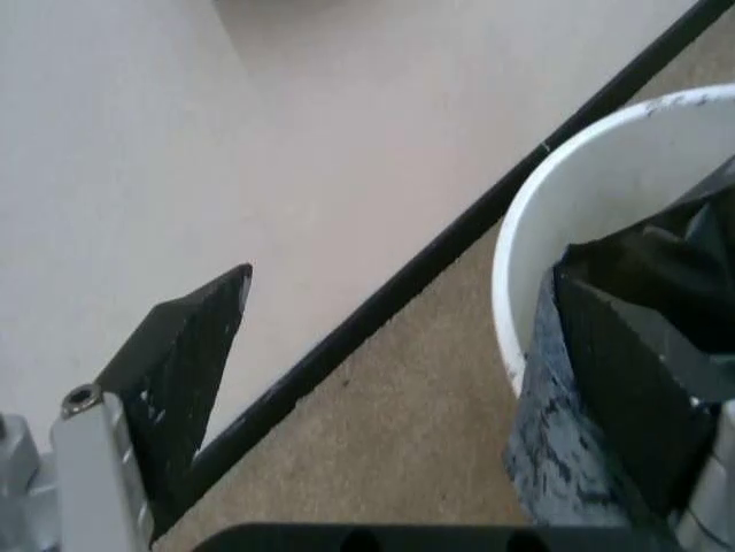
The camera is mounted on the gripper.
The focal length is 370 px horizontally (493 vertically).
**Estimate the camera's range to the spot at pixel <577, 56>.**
around 59.1 cm

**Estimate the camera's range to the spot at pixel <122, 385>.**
around 7.4 cm

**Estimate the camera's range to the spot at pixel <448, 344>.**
around 56.1 cm

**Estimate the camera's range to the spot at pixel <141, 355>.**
around 8.0 cm

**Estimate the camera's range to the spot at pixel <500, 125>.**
around 57.2 cm

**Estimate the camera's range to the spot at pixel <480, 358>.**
around 53.2 cm

